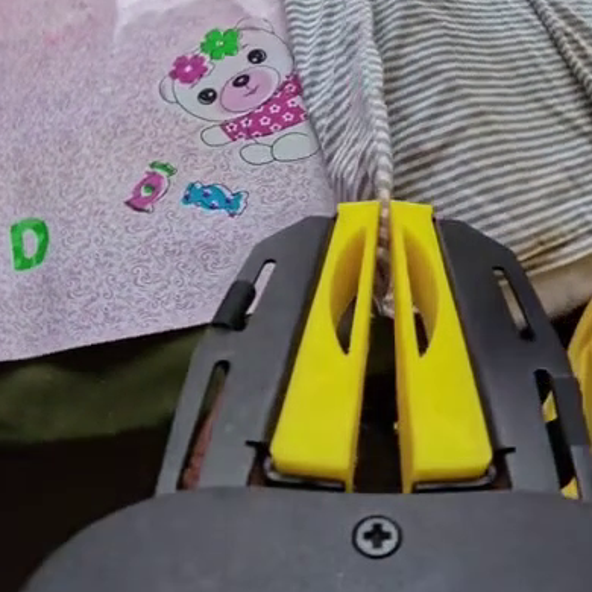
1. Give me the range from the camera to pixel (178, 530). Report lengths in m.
0.056 m.
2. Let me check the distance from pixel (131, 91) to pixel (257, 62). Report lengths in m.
0.123 m.
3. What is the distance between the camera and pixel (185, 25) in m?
0.363 m.
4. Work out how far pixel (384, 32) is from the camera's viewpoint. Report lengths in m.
0.331 m.
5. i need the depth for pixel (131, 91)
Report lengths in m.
0.357 m.
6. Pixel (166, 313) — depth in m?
0.337 m.
